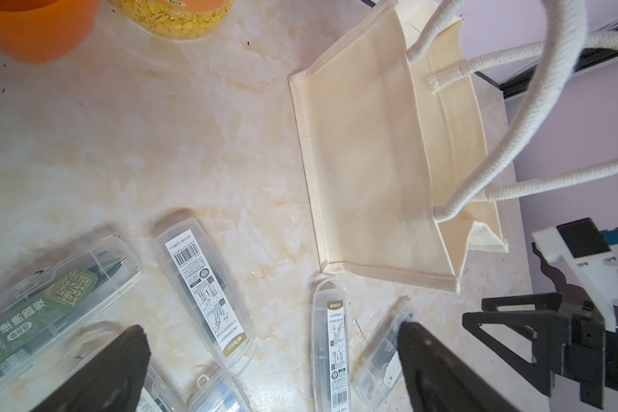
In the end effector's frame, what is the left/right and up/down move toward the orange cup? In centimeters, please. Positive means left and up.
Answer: [15.4, 9.9]
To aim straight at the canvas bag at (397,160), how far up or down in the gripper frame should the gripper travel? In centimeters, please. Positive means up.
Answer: 0.5
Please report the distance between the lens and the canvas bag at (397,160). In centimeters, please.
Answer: 23.0
